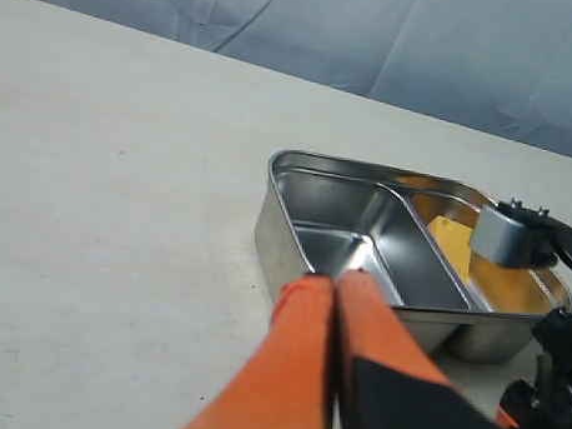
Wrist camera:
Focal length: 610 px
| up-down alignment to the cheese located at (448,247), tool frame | 169 mm down |
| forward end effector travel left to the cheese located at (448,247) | 333 mm |
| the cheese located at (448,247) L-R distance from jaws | 94 mm to the right |
